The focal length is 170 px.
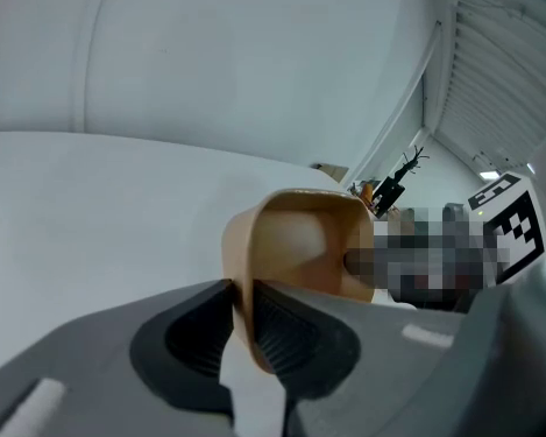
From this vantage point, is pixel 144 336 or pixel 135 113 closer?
pixel 144 336

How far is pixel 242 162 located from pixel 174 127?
21.6 cm

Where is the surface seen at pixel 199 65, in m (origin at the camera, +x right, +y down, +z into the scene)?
(-0.163, -0.367, 0.302)

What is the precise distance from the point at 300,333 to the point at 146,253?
0.192 metres

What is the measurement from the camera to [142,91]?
10.39 inches

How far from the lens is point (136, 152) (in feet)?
0.892

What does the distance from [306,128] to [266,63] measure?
36.8 cm

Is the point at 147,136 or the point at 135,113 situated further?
the point at 147,136

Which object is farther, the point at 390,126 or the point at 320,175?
the point at 390,126

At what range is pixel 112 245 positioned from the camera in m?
0.154

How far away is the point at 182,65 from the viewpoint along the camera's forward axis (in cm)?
27.7

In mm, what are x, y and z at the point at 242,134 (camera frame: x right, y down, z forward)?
(-96, -283, 543)

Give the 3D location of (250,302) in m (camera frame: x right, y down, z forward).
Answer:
(-0.012, 0.051, 0.102)

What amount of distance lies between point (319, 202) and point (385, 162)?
3.398 metres

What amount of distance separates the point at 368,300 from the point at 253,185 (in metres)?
0.312

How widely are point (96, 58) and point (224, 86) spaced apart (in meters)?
0.323

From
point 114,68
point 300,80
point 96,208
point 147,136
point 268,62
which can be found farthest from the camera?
point 300,80

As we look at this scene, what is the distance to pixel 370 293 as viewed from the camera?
0.587 ft

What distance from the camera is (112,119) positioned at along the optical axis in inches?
10.23

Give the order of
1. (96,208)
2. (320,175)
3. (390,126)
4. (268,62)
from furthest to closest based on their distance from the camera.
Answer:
(390,126) > (320,175) > (268,62) > (96,208)

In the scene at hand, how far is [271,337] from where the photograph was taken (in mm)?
89

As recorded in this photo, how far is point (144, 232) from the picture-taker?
0.190 m

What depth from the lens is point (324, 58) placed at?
491 mm
